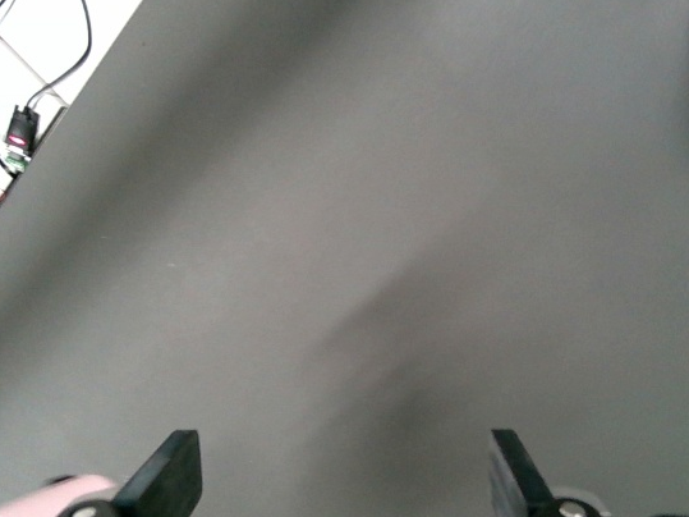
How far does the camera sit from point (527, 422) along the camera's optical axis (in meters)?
0.65

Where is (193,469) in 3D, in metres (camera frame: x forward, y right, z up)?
(0.151, -0.046, -0.064)

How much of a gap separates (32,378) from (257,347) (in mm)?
406

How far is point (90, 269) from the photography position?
74.3 centimetres

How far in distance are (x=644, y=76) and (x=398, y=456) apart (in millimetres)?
572

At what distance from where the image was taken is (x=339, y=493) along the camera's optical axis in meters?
0.74

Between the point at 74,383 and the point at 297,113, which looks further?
the point at 74,383

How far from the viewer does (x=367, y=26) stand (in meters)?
0.58

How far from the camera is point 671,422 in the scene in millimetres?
602

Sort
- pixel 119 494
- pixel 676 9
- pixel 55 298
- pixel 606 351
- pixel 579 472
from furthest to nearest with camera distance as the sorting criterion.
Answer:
pixel 55 298 > pixel 579 472 > pixel 606 351 > pixel 676 9 > pixel 119 494

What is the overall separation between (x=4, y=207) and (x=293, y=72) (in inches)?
19.17

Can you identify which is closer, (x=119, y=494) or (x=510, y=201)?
(x=119, y=494)

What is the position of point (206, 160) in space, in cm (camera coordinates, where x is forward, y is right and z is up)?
(66.0, -18.0, 12.8)

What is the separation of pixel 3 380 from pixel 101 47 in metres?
0.57

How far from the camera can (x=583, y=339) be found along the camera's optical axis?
0.60 m

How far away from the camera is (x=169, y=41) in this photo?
633 mm

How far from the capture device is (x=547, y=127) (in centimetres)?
55.7

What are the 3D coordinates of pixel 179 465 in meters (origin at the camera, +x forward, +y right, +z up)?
(0.137, -0.046, -0.057)

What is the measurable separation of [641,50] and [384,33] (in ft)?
0.92

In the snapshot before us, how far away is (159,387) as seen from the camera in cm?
76.7

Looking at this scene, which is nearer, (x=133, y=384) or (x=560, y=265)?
(x=560, y=265)

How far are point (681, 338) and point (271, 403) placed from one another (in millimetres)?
552

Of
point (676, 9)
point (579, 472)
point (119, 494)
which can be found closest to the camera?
point (119, 494)
